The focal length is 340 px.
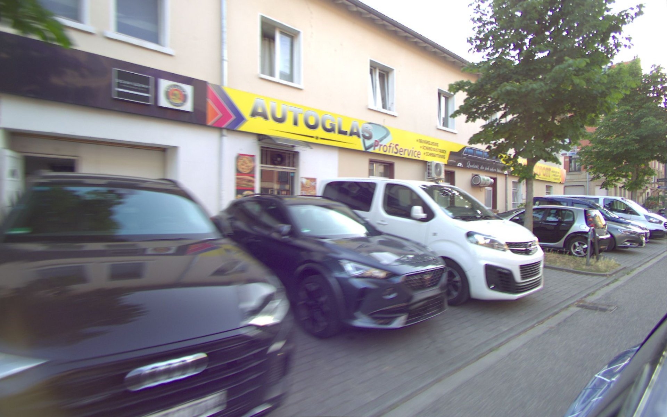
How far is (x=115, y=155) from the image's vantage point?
797 cm

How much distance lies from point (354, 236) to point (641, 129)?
21.3m

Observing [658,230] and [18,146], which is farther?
[658,230]

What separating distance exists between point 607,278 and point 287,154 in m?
8.26

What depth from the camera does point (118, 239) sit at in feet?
8.56

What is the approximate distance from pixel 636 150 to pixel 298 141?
19604 millimetres

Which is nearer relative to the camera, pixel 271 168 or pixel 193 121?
pixel 193 121

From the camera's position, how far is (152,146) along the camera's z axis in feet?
27.2

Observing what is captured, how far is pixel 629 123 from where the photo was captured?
1832cm

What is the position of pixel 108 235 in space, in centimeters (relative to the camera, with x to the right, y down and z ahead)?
(-169, 23, 264)

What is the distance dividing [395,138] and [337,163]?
116 inches

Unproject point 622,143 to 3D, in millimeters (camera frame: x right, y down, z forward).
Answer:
(15741, -3144, 18514)

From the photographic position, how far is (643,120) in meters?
19.0

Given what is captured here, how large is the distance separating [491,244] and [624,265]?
6289 mm

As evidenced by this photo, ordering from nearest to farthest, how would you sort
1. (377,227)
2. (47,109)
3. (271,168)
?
(377,227)
(47,109)
(271,168)

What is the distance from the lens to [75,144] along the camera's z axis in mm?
7504

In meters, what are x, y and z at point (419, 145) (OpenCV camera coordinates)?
(3.65, -2.29, 13.94)

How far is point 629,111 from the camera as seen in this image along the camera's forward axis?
1826 centimetres

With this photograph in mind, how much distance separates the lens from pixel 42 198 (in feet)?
14.8

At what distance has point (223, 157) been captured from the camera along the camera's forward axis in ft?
28.7

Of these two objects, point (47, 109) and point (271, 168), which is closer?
point (47, 109)

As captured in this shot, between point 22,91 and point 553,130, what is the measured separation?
1242 centimetres

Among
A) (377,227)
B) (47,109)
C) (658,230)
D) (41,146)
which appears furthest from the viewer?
(658,230)
